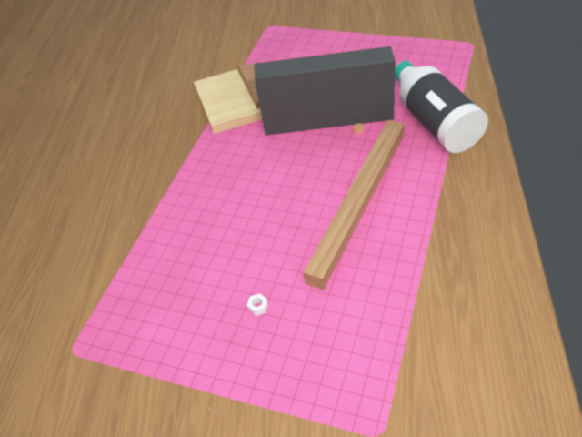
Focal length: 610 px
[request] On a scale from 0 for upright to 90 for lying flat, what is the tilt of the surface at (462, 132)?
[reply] about 0 degrees
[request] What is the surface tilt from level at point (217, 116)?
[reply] about 0 degrees
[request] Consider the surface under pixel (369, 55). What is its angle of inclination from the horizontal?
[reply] about 0 degrees
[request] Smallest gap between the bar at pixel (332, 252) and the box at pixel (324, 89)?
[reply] about 2.3cm
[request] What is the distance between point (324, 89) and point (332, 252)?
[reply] about 24.4cm
